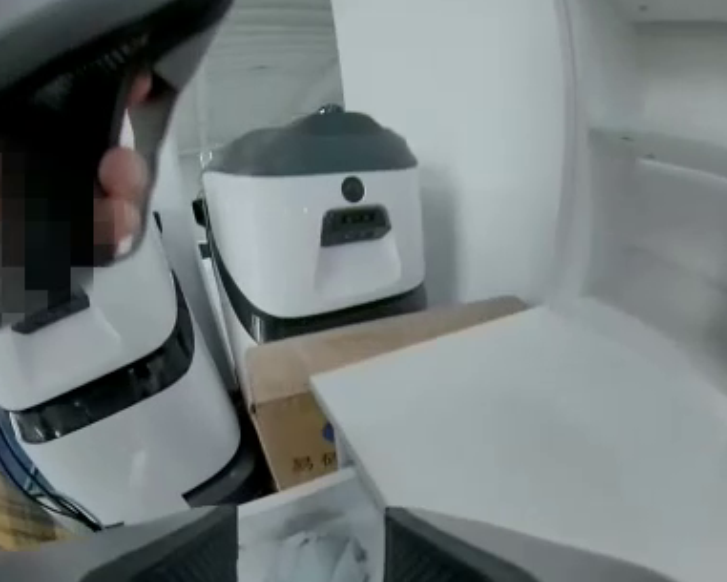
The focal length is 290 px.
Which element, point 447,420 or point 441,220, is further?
point 441,220

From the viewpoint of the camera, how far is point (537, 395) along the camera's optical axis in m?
0.229

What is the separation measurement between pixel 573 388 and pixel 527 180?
539 mm

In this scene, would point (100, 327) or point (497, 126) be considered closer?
point (100, 327)

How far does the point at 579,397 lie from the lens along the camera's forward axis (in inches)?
8.74

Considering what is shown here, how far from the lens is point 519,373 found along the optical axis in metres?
0.260

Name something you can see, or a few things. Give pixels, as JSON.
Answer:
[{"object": "open white drawer", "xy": [289, 510]}]

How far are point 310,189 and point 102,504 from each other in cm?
87.4

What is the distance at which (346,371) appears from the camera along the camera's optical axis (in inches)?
10.46

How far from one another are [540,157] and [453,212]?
305 mm

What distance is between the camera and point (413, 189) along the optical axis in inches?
27.41

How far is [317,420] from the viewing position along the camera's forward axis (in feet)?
1.205

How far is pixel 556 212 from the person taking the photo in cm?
57.3

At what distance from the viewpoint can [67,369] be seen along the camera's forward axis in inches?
14.66

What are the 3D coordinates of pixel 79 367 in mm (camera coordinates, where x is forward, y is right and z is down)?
(387, -550, 120)

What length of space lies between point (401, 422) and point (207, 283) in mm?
984

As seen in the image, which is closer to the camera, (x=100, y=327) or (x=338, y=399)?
(x=338, y=399)

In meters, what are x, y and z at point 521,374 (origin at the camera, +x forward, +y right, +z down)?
(0.257, 0.153, 0.073)
